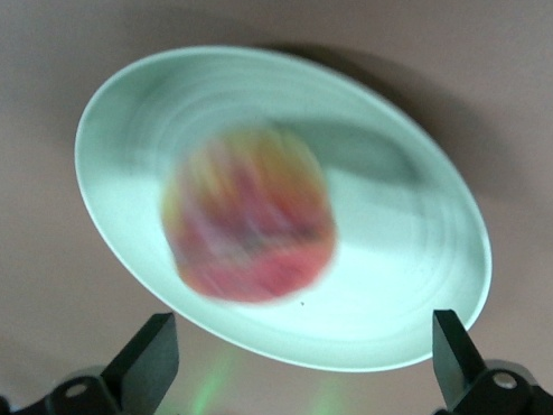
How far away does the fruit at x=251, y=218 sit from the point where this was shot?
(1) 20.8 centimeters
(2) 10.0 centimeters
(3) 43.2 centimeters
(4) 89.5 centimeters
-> 1
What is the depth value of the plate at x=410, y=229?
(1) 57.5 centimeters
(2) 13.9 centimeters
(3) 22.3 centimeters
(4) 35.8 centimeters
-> 3
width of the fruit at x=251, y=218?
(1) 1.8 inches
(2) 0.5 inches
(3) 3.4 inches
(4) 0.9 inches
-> 3
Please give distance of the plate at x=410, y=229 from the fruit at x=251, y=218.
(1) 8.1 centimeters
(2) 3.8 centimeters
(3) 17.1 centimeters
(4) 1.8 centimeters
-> 1
